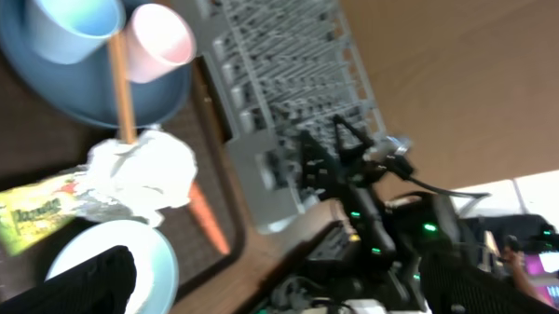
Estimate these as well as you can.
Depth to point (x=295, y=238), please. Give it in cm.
~58.7 centimeters
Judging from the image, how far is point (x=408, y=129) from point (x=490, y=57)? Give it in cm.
~27.1 centimeters
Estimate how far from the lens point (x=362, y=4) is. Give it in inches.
~36.0 inches
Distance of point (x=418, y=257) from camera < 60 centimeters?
yes
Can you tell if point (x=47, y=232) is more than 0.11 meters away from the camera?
yes
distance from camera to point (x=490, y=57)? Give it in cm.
~77.7 centimeters
